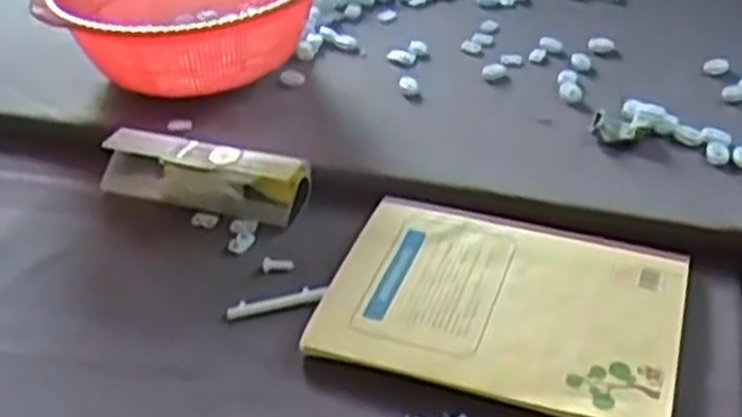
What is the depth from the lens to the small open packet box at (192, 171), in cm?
62.1
